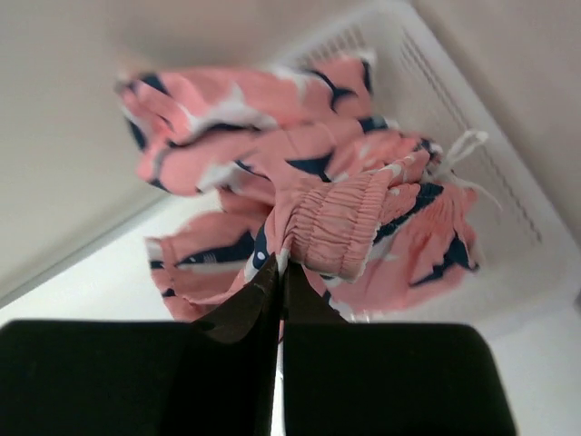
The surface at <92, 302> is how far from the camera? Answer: 59.0 cm.
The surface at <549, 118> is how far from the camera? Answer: 27.2 cm.
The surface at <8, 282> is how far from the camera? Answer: 64.0 cm.
